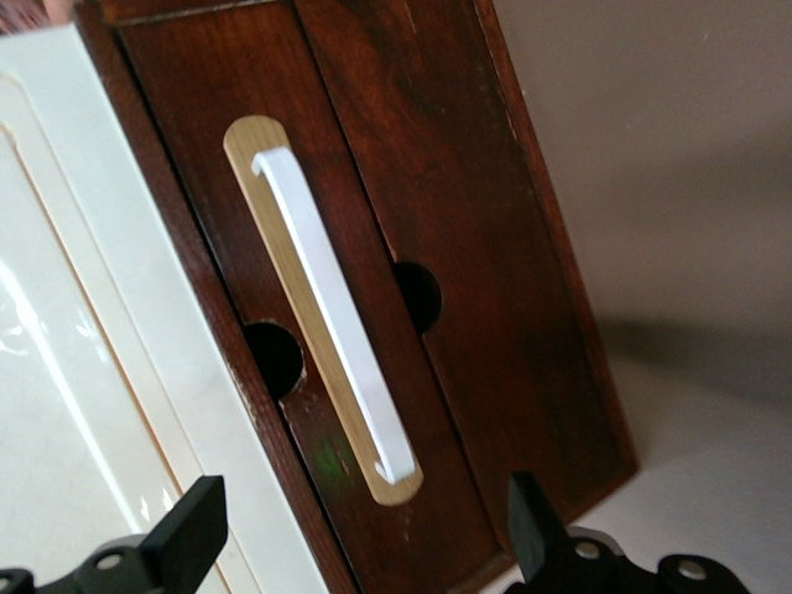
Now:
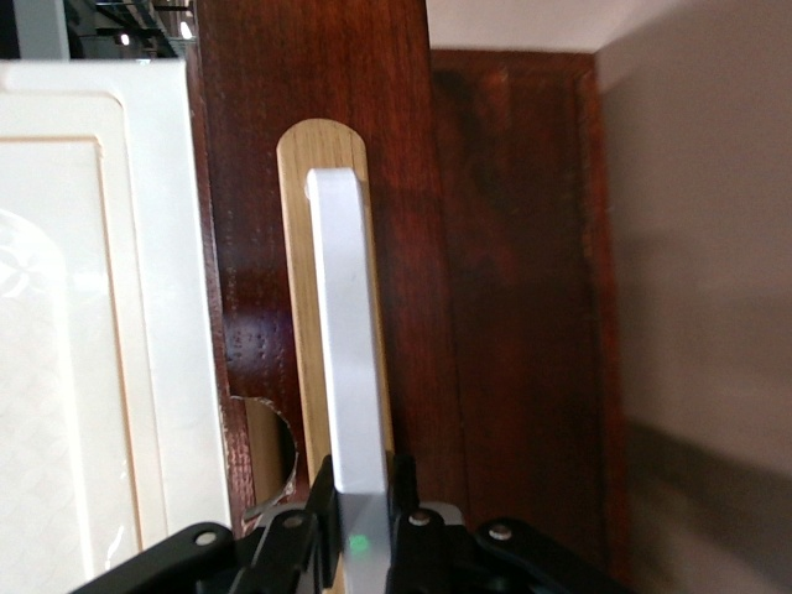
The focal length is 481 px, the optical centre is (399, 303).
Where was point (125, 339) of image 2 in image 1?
[110, 327]
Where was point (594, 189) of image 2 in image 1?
[504, 76]
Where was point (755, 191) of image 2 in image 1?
[646, 29]
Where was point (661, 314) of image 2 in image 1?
[590, 167]
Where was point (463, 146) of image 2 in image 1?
[381, 59]
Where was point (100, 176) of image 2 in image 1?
[24, 165]
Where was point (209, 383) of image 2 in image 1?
[210, 345]
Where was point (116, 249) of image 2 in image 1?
[70, 238]
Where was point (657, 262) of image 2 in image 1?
[576, 123]
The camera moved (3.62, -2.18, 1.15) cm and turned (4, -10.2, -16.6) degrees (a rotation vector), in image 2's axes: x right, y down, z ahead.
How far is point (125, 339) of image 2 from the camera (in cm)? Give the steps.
Match in image 1: (110, 327)
Lens distortion: small
With the camera's turn undone = (110, 327) rotated by (-4, 10.2, 16.6) degrees = (215, 292)
Parallax in x = 215 - 125 = 90 px
Pixels from centre = 215 - 399 = -184 px
Depth = (focal length · move right - pixels from centre · move ahead) / parallax = (481 · 3.62 - (-184) · 1.15) / 90 = (1741.22 - (-211.6)) / 90 = 1952.82 / 90 = 21.7 cm
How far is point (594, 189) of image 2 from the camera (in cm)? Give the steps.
Match in image 1: (504, 76)
Lens distortion: small
With the camera's turn undone = (504, 76) rotated by (-4, 10.2, 16.6) degrees = (653, 155)
Parallax in x = 653 - 594 = 59 px
Pixels from centre = 653 - 399 = 254 px
Depth = (focal length · move right - pixels from centre · move ahead) / parallax = (481 · 3.62 - 254 · 1.15) / 59 = (1741.22 - 292.1) / 59 = 1449.12 / 59 = 24.6 cm
